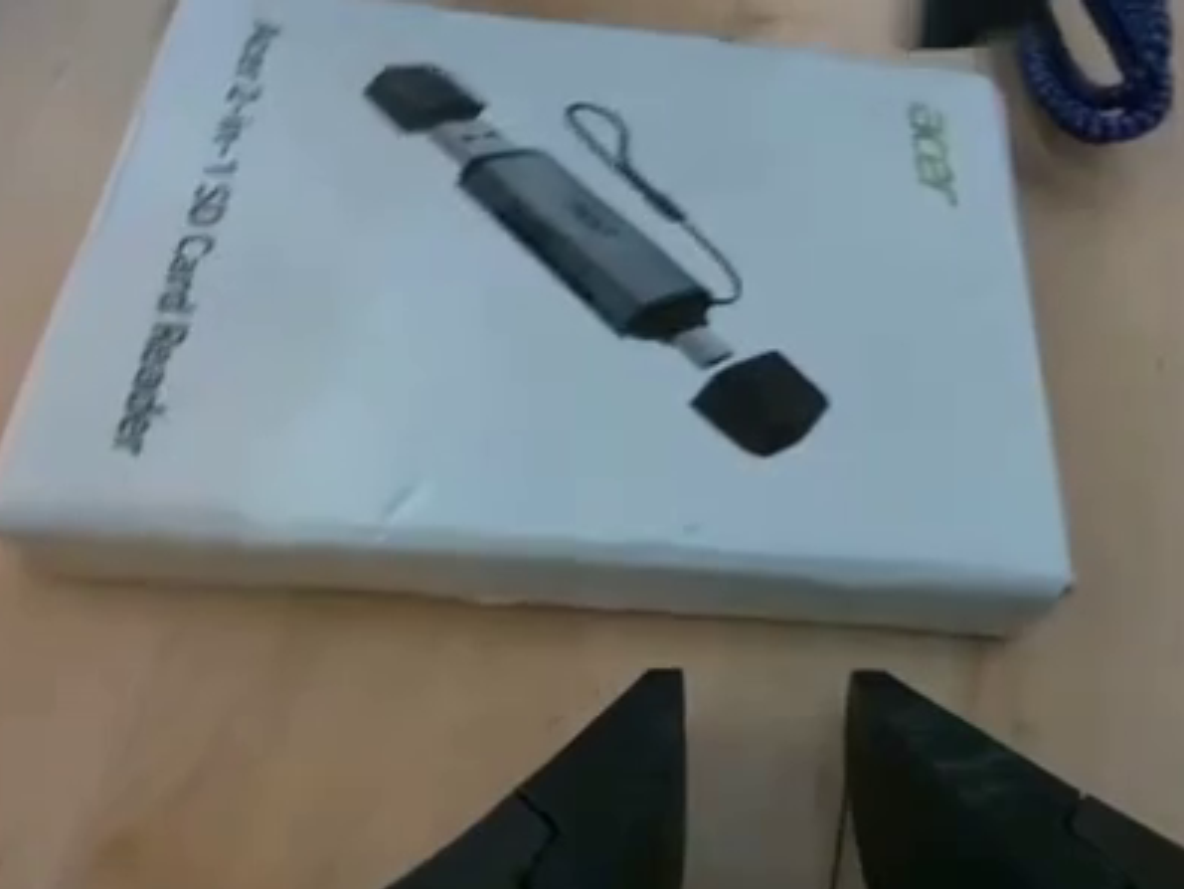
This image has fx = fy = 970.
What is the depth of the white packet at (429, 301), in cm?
11.3
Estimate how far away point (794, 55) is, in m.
0.135
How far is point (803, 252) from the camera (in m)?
0.119
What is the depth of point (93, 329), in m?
0.106
